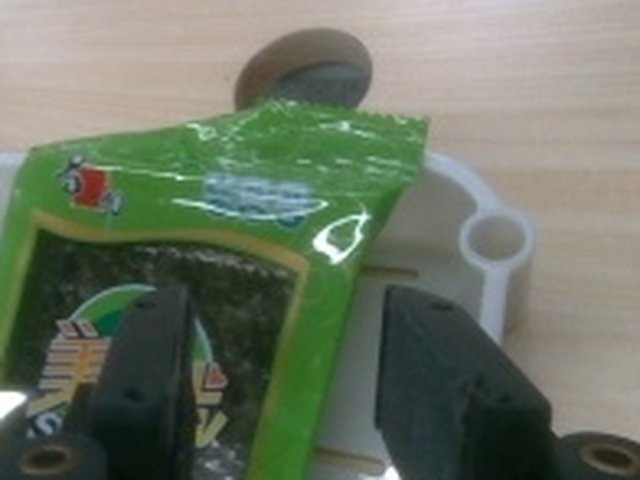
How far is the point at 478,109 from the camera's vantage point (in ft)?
0.757

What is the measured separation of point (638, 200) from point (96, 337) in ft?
0.490

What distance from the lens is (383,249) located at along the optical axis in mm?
208

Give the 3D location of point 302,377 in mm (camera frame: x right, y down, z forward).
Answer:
(-4, 31, 162)

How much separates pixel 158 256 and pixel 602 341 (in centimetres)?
11.4

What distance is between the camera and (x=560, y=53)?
233 millimetres

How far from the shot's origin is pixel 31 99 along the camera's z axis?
0.287m

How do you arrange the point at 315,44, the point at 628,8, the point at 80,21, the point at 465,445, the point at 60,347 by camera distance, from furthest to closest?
the point at 80,21
the point at 315,44
the point at 628,8
the point at 60,347
the point at 465,445

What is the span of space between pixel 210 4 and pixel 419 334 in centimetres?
22.9

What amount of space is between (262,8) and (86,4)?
8.6 centimetres

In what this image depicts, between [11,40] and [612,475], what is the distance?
31.2 cm

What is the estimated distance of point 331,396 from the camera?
0.193m

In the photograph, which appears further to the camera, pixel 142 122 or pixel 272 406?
pixel 142 122

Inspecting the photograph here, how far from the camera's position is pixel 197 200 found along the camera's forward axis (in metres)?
0.178

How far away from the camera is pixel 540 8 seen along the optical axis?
0.243 m

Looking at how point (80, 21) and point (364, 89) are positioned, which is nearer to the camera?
point (364, 89)

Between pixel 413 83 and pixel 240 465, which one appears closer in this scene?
pixel 240 465

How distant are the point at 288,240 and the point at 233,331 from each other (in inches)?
1.01

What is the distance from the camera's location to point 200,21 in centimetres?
28.2

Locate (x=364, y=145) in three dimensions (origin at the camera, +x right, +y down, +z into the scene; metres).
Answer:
(0.010, -0.022, 0.174)

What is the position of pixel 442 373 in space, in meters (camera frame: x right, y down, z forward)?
(0.013, 0.015, 0.082)

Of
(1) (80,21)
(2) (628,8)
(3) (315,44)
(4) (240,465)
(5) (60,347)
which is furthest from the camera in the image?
(1) (80,21)

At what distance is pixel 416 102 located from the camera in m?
0.237
